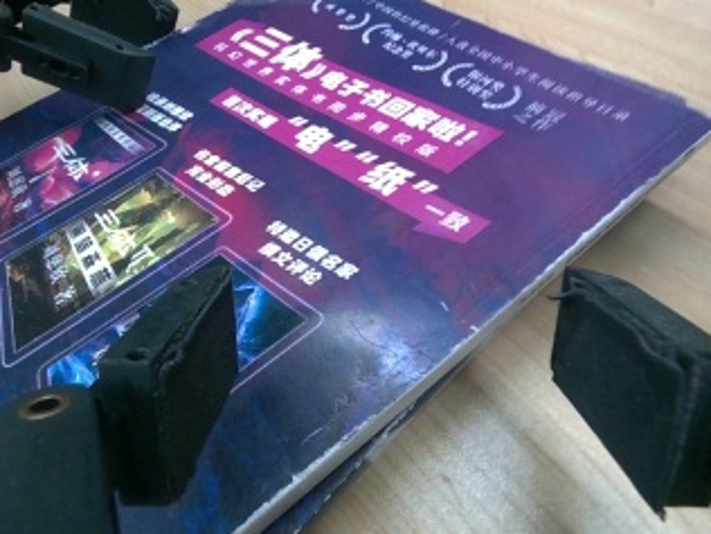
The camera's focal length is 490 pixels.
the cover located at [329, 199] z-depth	14 cm.
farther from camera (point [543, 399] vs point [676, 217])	Point [676, 217].
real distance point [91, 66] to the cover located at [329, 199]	10 cm.
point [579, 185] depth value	13 cm.
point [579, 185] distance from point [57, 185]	16 cm.
